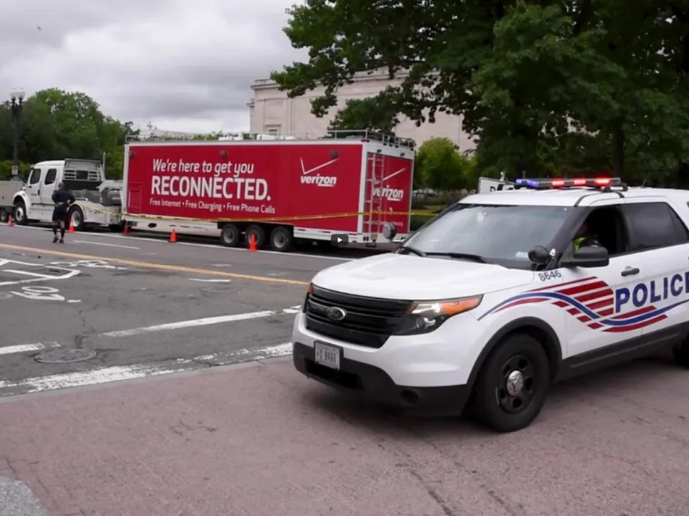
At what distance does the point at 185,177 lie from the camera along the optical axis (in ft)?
83.2

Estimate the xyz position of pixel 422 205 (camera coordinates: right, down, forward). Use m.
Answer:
(5.40, -3.68, 55.85)

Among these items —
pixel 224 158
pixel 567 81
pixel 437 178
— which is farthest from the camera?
pixel 437 178

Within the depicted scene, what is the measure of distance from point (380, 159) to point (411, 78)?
5153mm

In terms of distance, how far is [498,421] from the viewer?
225 inches

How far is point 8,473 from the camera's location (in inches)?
201

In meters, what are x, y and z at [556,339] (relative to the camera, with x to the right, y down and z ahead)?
(1.60, 0.62, 6.03)

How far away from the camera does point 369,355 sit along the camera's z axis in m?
5.60

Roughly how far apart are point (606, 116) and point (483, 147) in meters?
4.27

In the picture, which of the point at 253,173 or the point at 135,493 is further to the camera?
the point at 253,173

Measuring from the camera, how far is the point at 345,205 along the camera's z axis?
21.2 meters

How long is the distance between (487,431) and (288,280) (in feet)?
31.3

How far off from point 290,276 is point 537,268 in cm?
1011

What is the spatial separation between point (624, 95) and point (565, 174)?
28097mm

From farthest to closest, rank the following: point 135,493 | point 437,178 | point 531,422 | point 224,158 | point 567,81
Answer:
1. point 437,178
2. point 224,158
3. point 567,81
4. point 531,422
5. point 135,493

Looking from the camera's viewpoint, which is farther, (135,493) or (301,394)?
(301,394)

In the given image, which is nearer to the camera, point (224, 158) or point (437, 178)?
point (224, 158)

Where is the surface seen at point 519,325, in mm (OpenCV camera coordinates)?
(1260, 484, 5737)

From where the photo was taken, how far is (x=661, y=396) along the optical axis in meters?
6.92

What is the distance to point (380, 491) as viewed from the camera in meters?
4.77

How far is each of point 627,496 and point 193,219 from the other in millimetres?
21663

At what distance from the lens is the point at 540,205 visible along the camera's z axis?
267 inches

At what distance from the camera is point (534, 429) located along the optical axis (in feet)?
19.5
